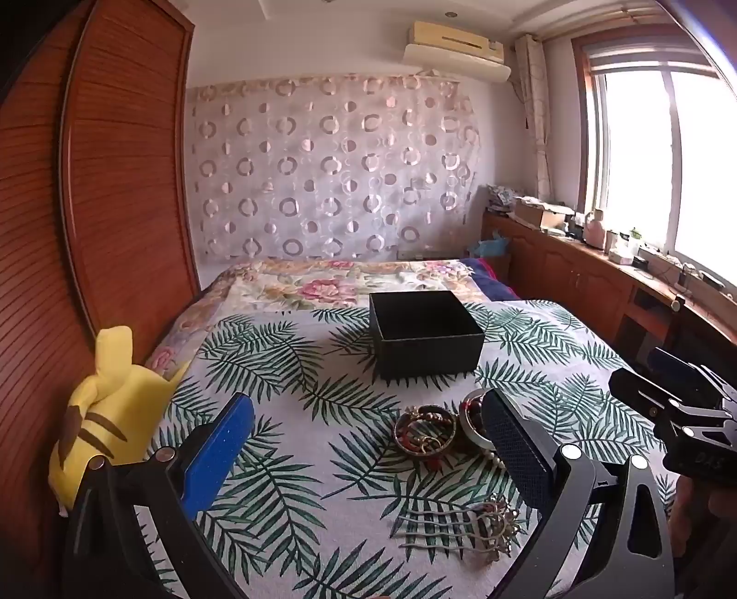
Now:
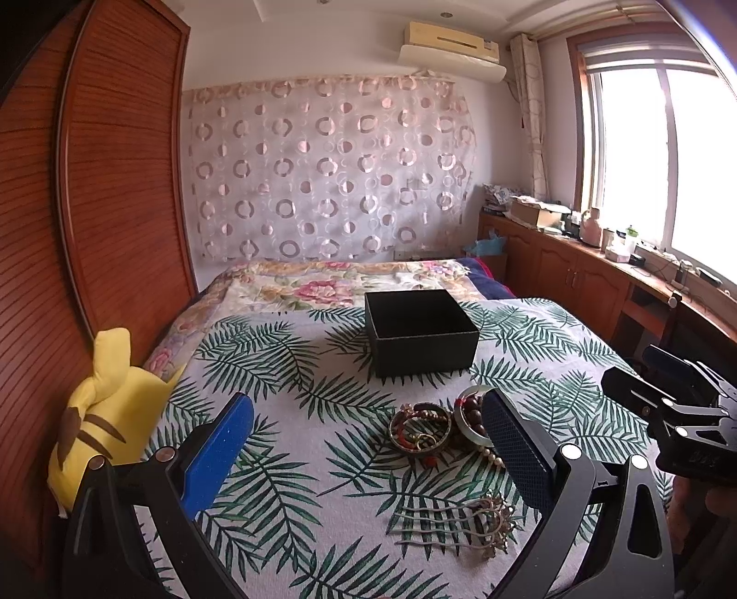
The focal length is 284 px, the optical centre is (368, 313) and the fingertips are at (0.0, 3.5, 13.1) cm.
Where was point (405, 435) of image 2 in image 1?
[410, 437]
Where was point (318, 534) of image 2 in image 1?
[322, 537]
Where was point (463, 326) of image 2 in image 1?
[468, 328]
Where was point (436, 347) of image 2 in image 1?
[441, 349]
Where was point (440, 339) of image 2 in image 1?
[445, 341]
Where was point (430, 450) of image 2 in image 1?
[435, 453]
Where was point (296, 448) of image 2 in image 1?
[300, 450]
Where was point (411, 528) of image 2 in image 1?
[415, 531]
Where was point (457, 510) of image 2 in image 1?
[461, 513]
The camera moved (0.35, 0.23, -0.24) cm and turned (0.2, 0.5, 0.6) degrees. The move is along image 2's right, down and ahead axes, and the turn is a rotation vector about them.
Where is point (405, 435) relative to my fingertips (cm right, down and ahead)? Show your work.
In image 1: (410, 437)
Lens distortion: small
Without the rotation = (410, 437) rotated by (-0.2, -0.5, -0.6) degrees = (409, 438)
Parallax in x = 409 − 405 = 4 px, too small to triangulate
Depth ≈ 26.1 cm
Right of the camera ≈ 3.7 cm
Down from the camera ≈ 12.0 cm
From the fingertips = (right, down, depth) − fingertips = (3.7, 12.0, 26.1) − (0.0, 3.5, 13.1) = (3.7, 8.5, 13.0) cm
Would closing now pinch that exact spot? no
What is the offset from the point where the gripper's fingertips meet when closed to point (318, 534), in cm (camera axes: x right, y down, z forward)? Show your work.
In image 1: (322, 537)
Lens distortion: too large to triangulate
Depth ≈ 16.8 cm
Right of the camera ≈ -3.9 cm
Down from the camera ≈ 17.1 cm
From the fingertips = (right, down, depth) − fingertips = (-3.9, 17.1, 16.8) − (0.0, 3.5, 13.1) = (-3.9, 13.6, 3.7) cm
Would closing now pinch that exact spot? no
